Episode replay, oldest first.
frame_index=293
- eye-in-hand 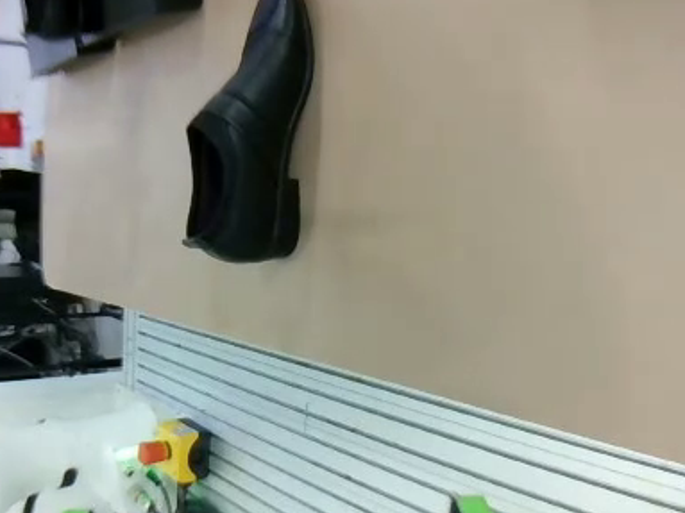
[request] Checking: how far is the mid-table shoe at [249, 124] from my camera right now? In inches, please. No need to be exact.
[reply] 21 inches.
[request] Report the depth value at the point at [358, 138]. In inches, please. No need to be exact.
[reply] 21 inches.
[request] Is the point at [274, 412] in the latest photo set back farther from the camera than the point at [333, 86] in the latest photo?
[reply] Yep.
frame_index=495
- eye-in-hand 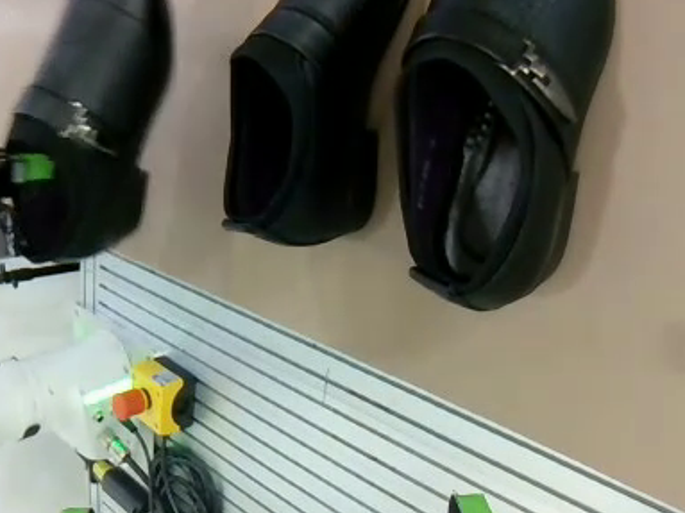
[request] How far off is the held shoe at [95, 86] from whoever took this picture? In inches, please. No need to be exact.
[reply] 16 inches.
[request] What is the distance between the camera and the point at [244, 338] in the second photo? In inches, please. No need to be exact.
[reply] 30 inches.
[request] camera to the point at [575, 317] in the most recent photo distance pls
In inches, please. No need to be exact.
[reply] 14 inches.
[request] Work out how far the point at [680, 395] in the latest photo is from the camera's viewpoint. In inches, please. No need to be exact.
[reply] 13 inches.
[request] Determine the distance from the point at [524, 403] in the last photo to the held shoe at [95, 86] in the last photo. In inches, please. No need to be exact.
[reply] 14 inches.
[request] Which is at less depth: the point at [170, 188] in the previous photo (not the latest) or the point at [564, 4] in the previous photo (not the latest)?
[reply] The point at [564, 4] in the previous photo (not the latest).
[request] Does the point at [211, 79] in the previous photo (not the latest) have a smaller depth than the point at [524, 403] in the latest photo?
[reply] Nope.
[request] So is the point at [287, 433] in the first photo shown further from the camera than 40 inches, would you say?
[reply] Nope.
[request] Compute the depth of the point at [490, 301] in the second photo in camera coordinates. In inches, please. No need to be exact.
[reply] 12 inches.
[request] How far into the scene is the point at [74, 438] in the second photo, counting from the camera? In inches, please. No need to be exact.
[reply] 34 inches.
